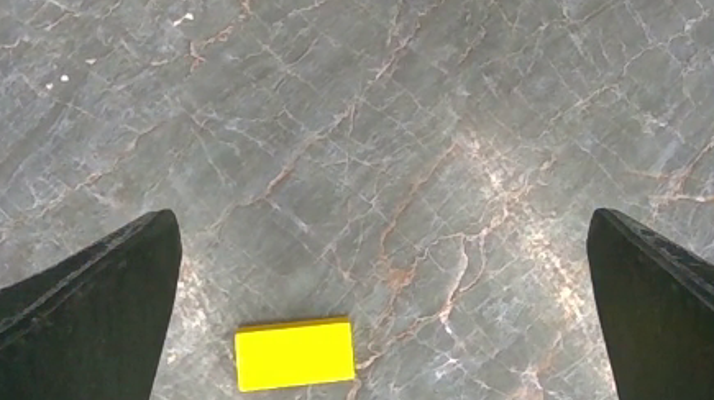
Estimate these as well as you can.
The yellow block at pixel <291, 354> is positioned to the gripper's left.
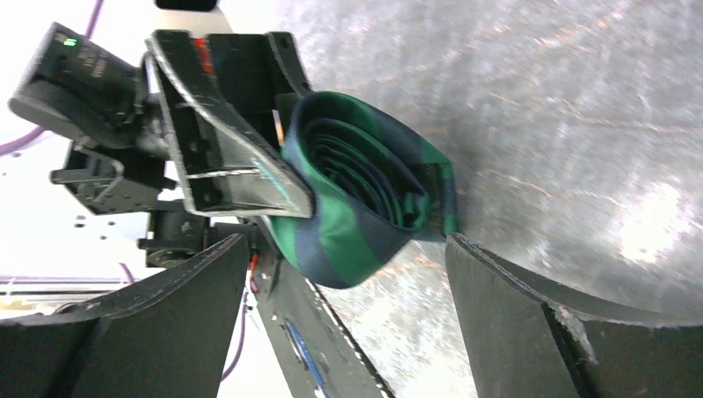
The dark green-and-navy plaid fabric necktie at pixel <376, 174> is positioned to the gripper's right.
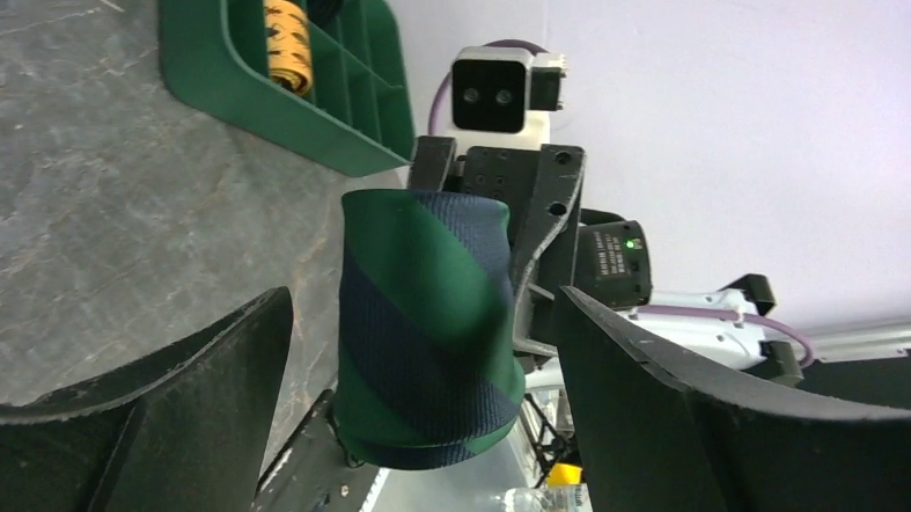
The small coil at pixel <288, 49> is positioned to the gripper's left.
